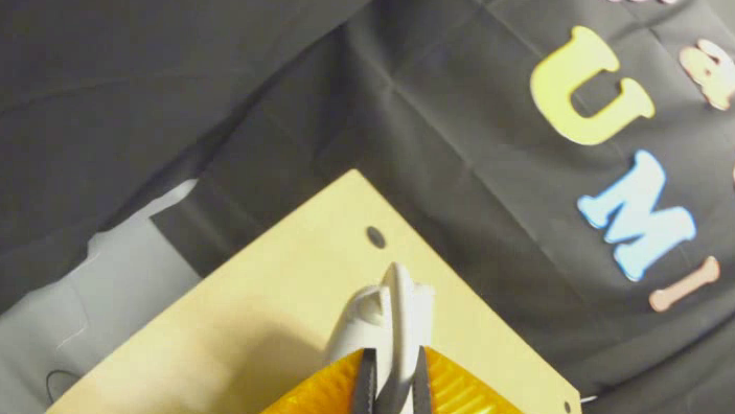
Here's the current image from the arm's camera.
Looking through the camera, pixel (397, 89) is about 40.7 inches away.
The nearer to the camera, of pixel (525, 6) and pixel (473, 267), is pixel (525, 6).
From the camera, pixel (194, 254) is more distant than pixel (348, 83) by 6.4 inches.
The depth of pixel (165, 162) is 38.2 inches.
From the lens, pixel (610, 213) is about 38.3 inches away.
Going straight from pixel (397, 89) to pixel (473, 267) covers 29.9 inches.
